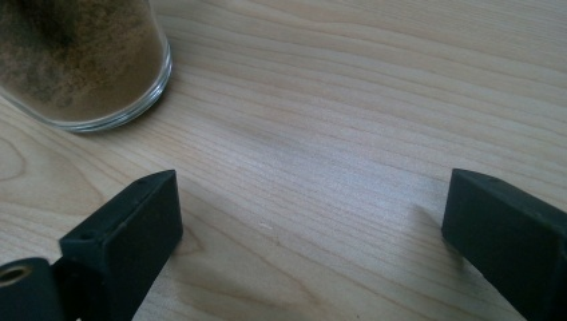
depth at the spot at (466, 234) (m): 0.078
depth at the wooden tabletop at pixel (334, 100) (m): 0.124
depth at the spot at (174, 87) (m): 0.128
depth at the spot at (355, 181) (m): 0.107
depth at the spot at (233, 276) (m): 0.092
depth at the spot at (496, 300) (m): 0.089
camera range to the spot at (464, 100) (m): 0.124
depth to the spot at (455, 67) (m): 0.133
